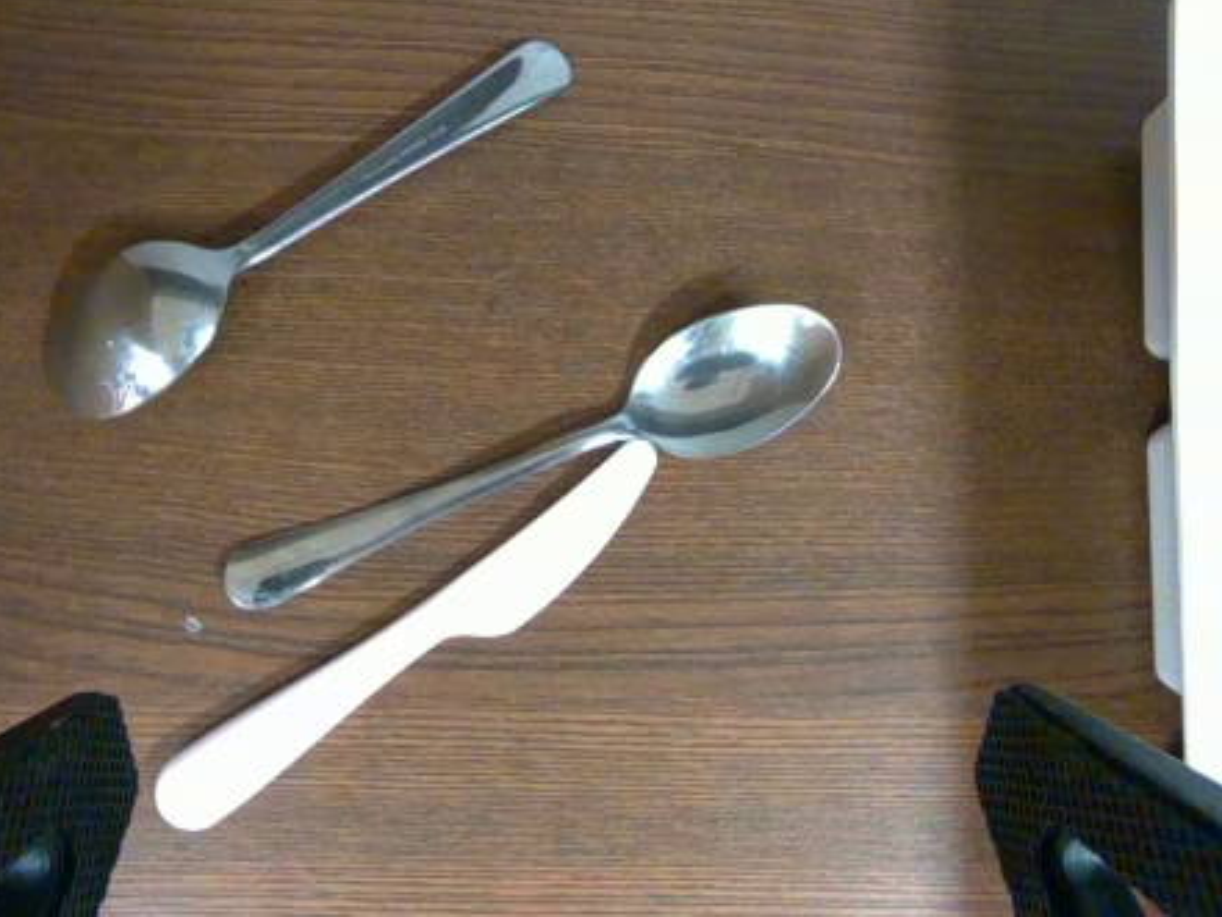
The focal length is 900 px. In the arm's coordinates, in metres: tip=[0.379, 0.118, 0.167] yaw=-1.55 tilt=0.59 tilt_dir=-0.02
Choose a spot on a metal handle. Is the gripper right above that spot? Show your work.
Metal handle: pixel (525, 76)
Where the gripper would land: (538, 614)
Gap right in the picture ≈ -0.007 m
Gap up in the picture ≈ 0.168 m
Picture right, in the arm's axes = (cos(yaw), sin(yaw)) = (cos(-1.55), sin(-1.55)) = (0.021, -1.000)
Picture up, in the arm's axes = (-sin(yaw), cos(yaw)) = (1.000, 0.021)
Move = gap right * picture right + gap up * picture up = -0.007 * (0.021, -1.000) + 0.168 * (1.000, 0.021) = (0.168, 0.011) m
New position = tip + move = (0.379, 0.118) + (0.168, 0.011) = (0.547, 0.129) m
Distance to move = sqrt(0.168^2 + 0.011^2) = 0.168 m
Lined up (within 0.02 m)? 0.168 >= 0.02, so no
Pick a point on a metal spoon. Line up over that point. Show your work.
Metal spoon: pixel (741, 372)
Where the gripper would land: (538, 614)
Gap right in the picture ≈ 0.062 m
Gap up in the picture ≈ 0.074 m
Picture right, in the arm's axes = (cos(yaw), sin(yaw)) = (cos(-1.55), sin(-1.55)) = (0.021, -1.000)
Picture up, in the arm's axes = (-sin(yaw), cos(yaw)) = (1.000, 0.021)
Move = gap right * picture right + gap up * picture up = 0.062 * (0.021, -1.000) + 0.074 * (1.000, 0.021) = (0.075, -0.060) m
New position = tip + move = (0.379, 0.118) + (0.075, -0.060) = (0.454, 0.058) m
Distance to move = sqrt(0.075^2 + (-0.060)^2) = 0.096 m
Lined up before moving (within 0.02 m)? 0.096 >= 0.02, so no
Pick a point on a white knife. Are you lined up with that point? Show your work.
White knife: pixel (217, 774)
Where the gripper would land: (538, 614)
Gap right in the picture ≈ -0.092 m
Gap up in the picture ≈ -0.046 m
Picture right, in the arm's axes = (cos(yaw), sin(yaw)) = (cos(-1.55), sin(-1.55)) = (0.021, -1.000)
Picture up, in the arm's axes = (-sin(yaw), cos(yaw)) = (1.000, 0.021)
Move = gap right * picture right + gap up * picture up = -0.092 * (0.021, -1.000) + (-0.046) * (1.000, 0.021) = (-0.048, 0.091) m
New position = tip + move = (0.379, 0.118) + (-0.048, 0.091) = (0.331, 0.209) m
Distance to move = sqrt((-0.048)^2 + 0.091^2) = 0.103 m
Lined up (within 0.02 m)? 0.103 >= 0.02, so no
